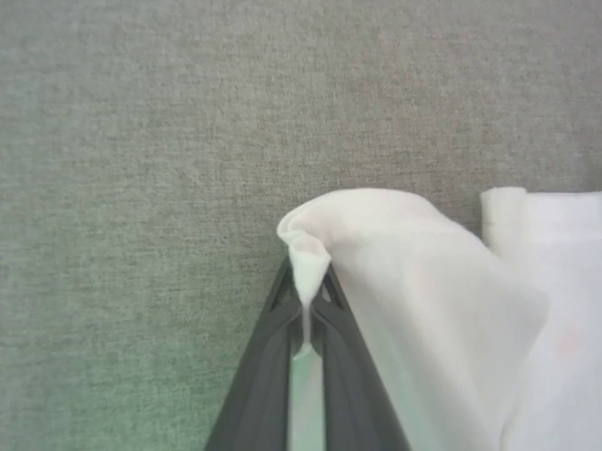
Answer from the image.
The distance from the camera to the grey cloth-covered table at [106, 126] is 0.091 meters.
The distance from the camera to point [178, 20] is 0.100 meters.
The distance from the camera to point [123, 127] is 0.091 meters.
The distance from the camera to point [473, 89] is 0.105 meters.
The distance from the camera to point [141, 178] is 0.090 meters.
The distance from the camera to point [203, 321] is 0.087 meters.
